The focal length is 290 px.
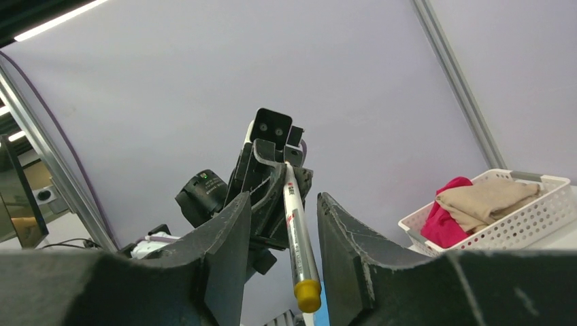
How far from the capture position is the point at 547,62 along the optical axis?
0.604m

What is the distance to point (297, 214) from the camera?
15.2 cm

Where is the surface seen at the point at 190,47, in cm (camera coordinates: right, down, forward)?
(-24.2, -29.5, 73.7)

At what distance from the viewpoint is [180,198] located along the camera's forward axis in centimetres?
35.1

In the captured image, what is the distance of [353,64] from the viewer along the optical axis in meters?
0.793

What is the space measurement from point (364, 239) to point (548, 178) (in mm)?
740

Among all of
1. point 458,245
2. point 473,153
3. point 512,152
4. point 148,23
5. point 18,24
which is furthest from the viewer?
point 18,24

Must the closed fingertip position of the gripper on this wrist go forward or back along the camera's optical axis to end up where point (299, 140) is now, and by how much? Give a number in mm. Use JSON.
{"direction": "forward", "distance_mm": 191}

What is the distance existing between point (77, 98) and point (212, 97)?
32.2cm

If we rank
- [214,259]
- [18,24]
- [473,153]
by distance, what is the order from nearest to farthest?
[214,259], [473,153], [18,24]

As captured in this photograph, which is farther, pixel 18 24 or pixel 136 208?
pixel 18 24

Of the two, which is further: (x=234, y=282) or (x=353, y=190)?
(x=353, y=190)

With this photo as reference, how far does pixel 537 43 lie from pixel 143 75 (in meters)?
0.883

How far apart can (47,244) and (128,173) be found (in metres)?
0.237

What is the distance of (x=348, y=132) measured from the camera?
0.800 meters

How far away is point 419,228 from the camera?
761 mm

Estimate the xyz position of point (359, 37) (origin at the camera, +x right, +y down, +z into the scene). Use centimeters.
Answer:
(19.6, -34.2, 79.2)

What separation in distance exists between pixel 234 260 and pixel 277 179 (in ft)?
0.319

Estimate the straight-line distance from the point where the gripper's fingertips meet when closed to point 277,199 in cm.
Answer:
5.5

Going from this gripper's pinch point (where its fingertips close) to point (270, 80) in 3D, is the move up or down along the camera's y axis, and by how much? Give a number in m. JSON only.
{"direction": "up", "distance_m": 0.235}

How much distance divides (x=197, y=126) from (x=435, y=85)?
66.4 cm

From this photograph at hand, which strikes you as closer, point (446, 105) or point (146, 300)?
point (146, 300)

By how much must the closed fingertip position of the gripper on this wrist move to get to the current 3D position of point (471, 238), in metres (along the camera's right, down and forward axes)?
(0.356, 0.126, 0.412)

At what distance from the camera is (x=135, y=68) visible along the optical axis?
2.369ft

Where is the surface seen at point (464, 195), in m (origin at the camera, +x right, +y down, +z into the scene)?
(0.398, 0.070, 0.655)

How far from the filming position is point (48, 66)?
0.697 metres

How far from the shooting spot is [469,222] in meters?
0.612
